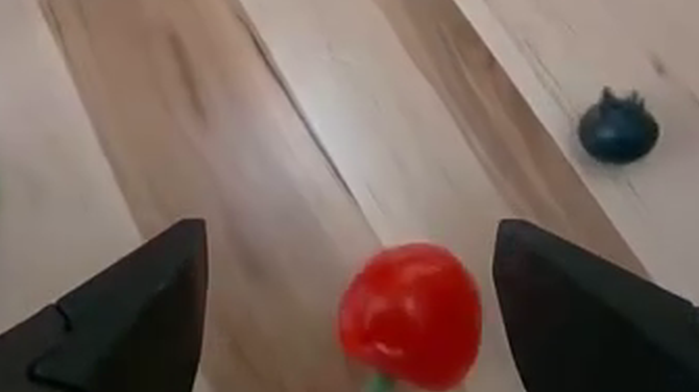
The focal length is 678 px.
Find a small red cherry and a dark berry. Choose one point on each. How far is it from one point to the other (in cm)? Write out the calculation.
Small red cherry: pixel (407, 317), depth ≈ 11.8 cm
Dark berry: pixel (616, 128), depth ≈ 13.6 cm
Difference in the image plane ≈ 5.6 cm
Depth difference = 13.6 - 11.8 = 1.8 cm
Distance = √(difference in the image plane² + depth difference²) = √(5.6² + 1.8²) = 5.9 cm
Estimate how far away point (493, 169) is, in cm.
14.5
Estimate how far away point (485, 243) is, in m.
0.14
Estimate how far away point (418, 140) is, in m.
0.15
